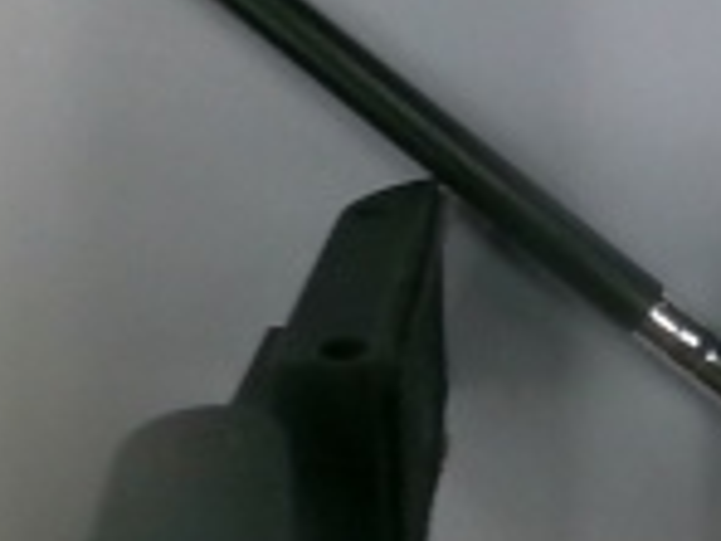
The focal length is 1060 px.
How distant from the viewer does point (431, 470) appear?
8.1 centimetres

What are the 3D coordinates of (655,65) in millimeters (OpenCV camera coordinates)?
(30, -21, 103)

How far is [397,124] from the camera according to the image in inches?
4.19

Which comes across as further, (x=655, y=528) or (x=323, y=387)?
(x=655, y=528)

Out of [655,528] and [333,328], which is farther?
[655,528]

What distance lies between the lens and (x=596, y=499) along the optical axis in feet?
0.361

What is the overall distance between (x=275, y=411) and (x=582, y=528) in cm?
5.4

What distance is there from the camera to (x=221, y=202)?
11.3 cm

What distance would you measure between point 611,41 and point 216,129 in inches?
1.63

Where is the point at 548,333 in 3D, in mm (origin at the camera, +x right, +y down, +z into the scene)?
(20, 7, 108)

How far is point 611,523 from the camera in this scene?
11.0cm

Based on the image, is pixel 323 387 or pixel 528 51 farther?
pixel 528 51

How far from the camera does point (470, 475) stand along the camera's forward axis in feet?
0.368

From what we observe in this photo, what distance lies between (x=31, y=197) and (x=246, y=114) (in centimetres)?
2.4

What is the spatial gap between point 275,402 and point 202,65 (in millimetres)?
53

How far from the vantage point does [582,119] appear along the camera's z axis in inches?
4.12

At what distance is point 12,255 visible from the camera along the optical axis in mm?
118

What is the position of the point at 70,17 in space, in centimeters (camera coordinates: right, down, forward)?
(-2.9, -2.6, 11.3)

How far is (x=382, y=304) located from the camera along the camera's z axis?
7.4 centimetres

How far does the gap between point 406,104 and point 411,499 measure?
47 mm

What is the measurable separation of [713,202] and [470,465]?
1.47 inches
